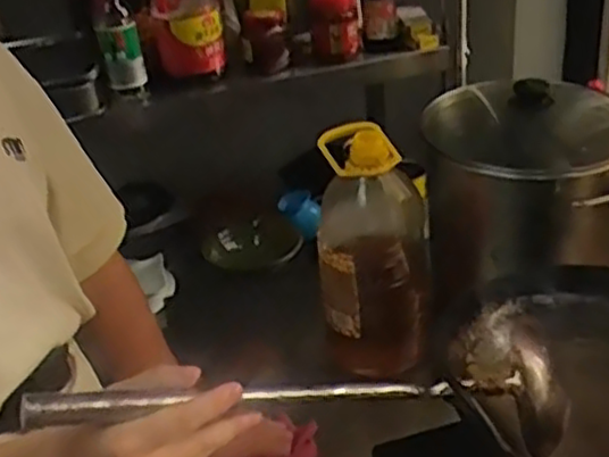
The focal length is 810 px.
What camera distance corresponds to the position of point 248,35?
4.824 feet

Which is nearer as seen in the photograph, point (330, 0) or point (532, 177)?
point (532, 177)

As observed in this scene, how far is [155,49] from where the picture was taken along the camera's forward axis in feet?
4.646

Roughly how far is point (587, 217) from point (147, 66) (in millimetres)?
782

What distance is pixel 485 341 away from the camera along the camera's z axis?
32.42 inches

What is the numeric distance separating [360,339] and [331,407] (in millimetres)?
132

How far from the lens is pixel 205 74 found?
4.798 ft

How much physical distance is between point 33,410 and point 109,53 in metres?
0.956

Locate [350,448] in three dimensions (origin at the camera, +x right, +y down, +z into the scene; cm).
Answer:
(5.9, 28.0, 102.3)

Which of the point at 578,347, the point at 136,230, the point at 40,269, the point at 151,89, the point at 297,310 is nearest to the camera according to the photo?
the point at 40,269

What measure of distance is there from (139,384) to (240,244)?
117.9 cm

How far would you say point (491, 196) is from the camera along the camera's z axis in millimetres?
1104

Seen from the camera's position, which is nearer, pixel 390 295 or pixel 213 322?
pixel 390 295

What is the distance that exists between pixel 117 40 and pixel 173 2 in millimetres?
113

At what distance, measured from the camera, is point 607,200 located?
1.041 m

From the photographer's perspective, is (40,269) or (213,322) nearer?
(40,269)

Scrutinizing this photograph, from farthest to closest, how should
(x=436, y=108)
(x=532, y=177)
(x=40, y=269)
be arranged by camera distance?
1. (x=436, y=108)
2. (x=532, y=177)
3. (x=40, y=269)

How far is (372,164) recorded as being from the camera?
41.38 inches

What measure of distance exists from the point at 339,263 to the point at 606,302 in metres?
0.345

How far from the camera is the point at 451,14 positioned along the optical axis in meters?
1.541

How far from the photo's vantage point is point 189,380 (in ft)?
1.919

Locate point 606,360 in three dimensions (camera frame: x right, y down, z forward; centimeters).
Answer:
(33.2, 14.6, 86.6)

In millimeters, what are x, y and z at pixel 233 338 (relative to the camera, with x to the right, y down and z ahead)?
(-137, 213, 1581)
